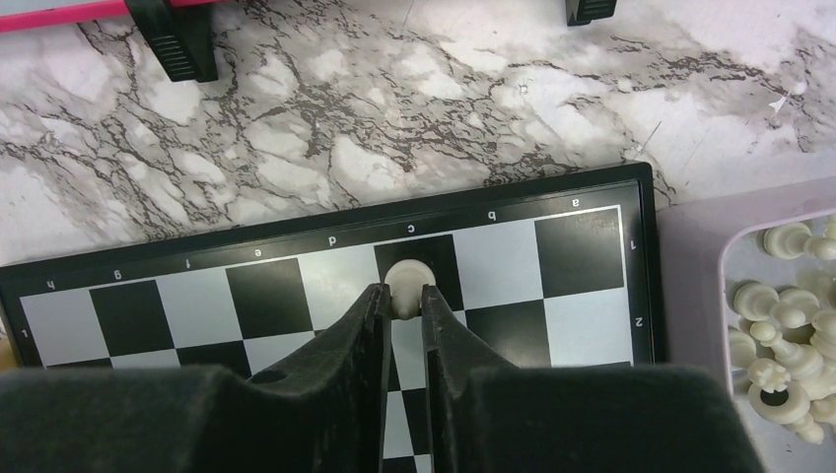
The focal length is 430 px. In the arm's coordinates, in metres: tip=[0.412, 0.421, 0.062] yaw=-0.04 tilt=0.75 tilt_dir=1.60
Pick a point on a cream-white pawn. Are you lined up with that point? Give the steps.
Cream-white pawn: pixel (782, 408)
Spot straight below the gripper: (408, 285)
Offset right in the picture ≈ 0.149 m
Offset up in the picture ≈ -0.053 m
Picture right, in the arm's axes = (cos(yaw), sin(yaw)) = (cos(-0.04), sin(-0.04)) = (0.999, -0.040)
Picture up, in the arm's axes = (-sin(yaw), cos(yaw)) = (0.040, 0.999)
Move = offset right * picture right + offset up * picture up = 0.149 * (0.999, -0.040) + (-0.053) * (0.040, 0.999) = (0.147, -0.059) m
Target = tip + move = (0.412, 0.421) + (0.147, -0.059) = (0.559, 0.362) m
Length of the move = sqrt(0.147^2 + (-0.059)^2) = 0.158 m
Lined up (within 0.02 m)? 0.158 >= 0.02, so no
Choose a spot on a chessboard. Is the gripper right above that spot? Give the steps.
Chessboard: pixel (538, 250)
Spot straight below the gripper: (408, 285)
Offset right in the picture ≈ 0.050 m
Offset up in the picture ≈ 0.011 m
Picture right, in the arm's axes = (cos(yaw), sin(yaw)) = (cos(-0.04), sin(-0.04)) = (0.999, -0.040)
Picture up, in the arm's axes = (-sin(yaw), cos(yaw)) = (0.040, 0.999)
Move = offset right * picture right + offset up * picture up = 0.050 * (0.999, -0.040) + 0.011 * (0.040, 0.999) = (0.050, 0.009) m
Target = tip + move = (0.412, 0.421) + (0.050, 0.009) = (0.462, 0.430) m
Length of the move = sqrt(0.050^2 + 0.009^2) = 0.051 m
Lined up (within 0.02 m)? 0.051 >= 0.02, so no
